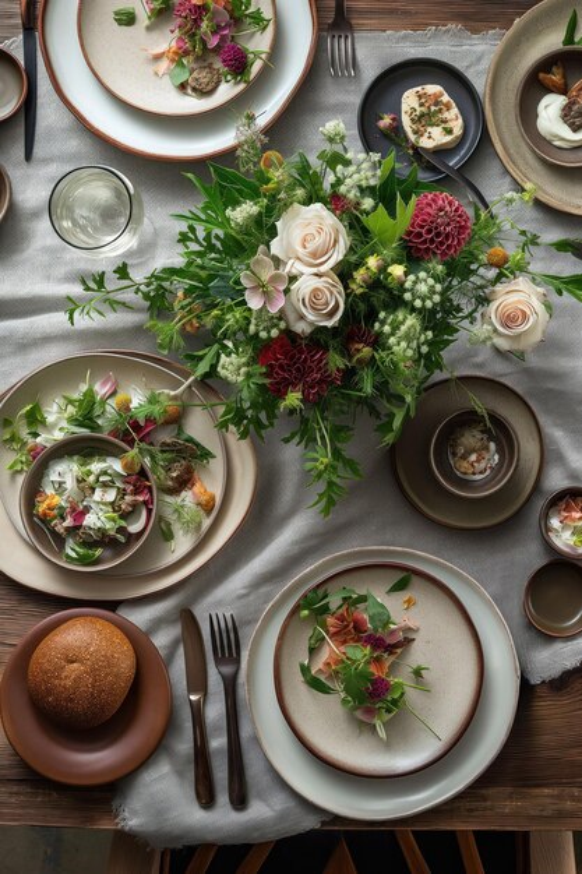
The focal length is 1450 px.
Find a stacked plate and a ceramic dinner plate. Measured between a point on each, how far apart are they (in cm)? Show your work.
Stacked plate: at (409, 746), depth ≈ 146.7 cm
Ceramic dinner plate: at (401, 786), depth ≈ 146.7 cm
Difference in the image plane ≈ 4.2 cm
Depth difference = 146.7 - 146.7 = 0.0 cm
Distance = √(difference in the image plane² + depth difference²) = √(4.2² + 0.0²) = 4.2 cm
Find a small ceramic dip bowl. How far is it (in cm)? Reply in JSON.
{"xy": [85, 503], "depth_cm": 145.1}
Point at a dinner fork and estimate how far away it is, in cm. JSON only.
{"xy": [232, 718], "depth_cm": 148.0}
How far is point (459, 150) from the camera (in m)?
1.519
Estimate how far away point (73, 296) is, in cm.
153.0
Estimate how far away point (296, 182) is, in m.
1.308
